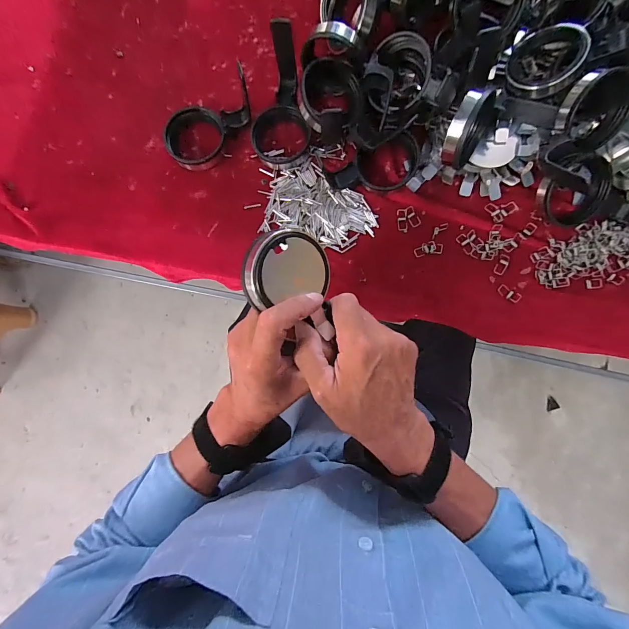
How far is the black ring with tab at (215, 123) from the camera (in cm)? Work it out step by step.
Edges: (168, 153), (247, 88)
Actual span ≈ 11.5 cm
Apparent span = sqrt((247 - 168)^2 + (153 - 88)^2) = 102 px
Focal length ≈ 330 px
Distance = focal length * actual span / apparent span = 330 * 11.5 / 102 = 37.2 cm
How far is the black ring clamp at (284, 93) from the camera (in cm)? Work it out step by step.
Edges: (281, 18), (281, 169)
Actual span ≈ 17.2 cm
Apparent span = 169 - 18 = 151 px
Distance = focal length * actual span / apparent span = 330 * 17.2 / 151 = 37.6 cm
